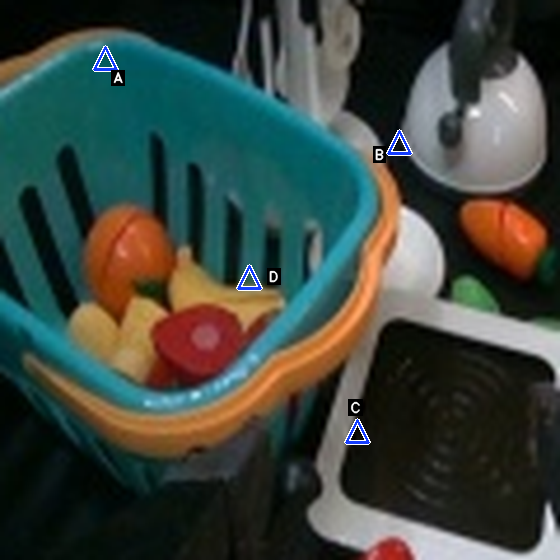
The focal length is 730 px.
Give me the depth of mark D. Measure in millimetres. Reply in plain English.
The estimated depth of mark D from the camera is 497mm.
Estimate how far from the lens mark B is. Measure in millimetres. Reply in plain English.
The distance between the lens and mark B is 638mm.
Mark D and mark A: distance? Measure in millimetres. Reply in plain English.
Measured in 3D, the distance from mark D to mark A is 142mm.
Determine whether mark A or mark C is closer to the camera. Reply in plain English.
In the comparison between mark A and mark C, the closer to the camera is mark C.
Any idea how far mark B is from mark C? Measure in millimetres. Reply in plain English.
The segment joining mark B and mark C has a length of 275mm.
